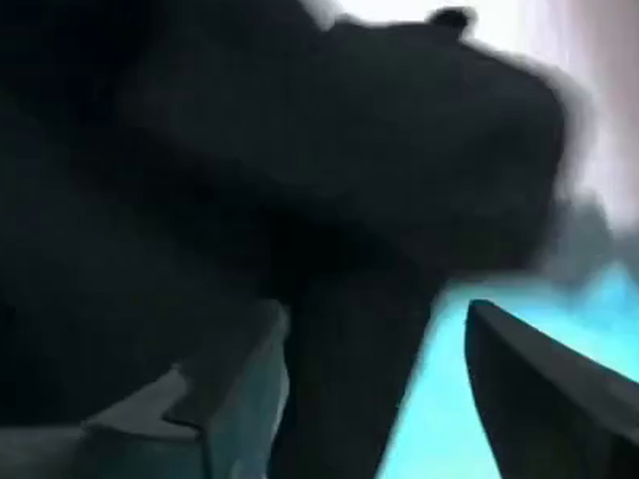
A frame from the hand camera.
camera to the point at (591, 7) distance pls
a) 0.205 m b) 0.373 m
b
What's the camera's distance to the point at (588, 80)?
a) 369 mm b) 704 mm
a
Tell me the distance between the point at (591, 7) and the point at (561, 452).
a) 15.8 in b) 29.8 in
a
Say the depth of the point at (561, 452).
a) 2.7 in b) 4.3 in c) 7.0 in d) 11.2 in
a
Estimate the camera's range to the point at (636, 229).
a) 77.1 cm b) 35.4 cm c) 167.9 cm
b
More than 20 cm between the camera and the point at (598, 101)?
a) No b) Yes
b
